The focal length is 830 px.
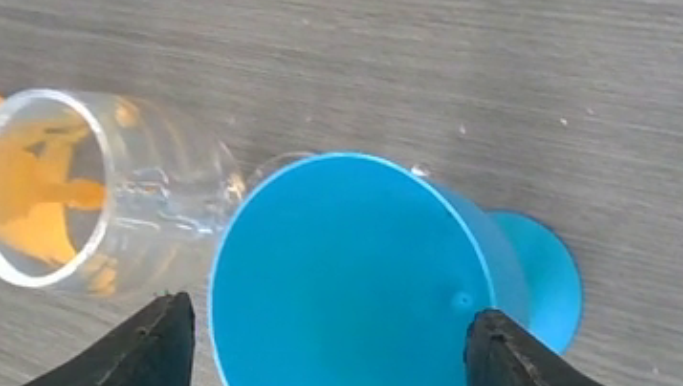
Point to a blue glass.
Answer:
(349, 306)

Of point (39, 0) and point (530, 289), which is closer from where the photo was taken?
point (530, 289)

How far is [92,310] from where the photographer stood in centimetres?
44.8

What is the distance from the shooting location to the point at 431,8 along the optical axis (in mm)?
389

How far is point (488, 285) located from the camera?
0.201 metres

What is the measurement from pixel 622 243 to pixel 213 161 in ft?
0.577

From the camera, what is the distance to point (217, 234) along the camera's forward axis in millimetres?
286

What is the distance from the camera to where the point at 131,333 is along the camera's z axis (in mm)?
124

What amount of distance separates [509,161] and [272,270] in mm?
159

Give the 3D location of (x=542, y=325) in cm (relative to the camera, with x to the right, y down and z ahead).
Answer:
(8.5, 5.7, 34.9)

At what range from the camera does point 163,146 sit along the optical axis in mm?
258

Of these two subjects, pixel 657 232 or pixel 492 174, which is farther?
pixel 492 174

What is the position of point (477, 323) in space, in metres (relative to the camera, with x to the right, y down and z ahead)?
(0.022, 0.021, 0.134)

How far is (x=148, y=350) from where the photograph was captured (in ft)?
0.385

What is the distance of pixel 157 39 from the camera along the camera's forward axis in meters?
0.449

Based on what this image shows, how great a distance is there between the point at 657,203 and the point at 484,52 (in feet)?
0.331

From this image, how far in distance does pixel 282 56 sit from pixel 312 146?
50 mm

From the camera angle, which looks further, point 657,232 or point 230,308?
point 657,232
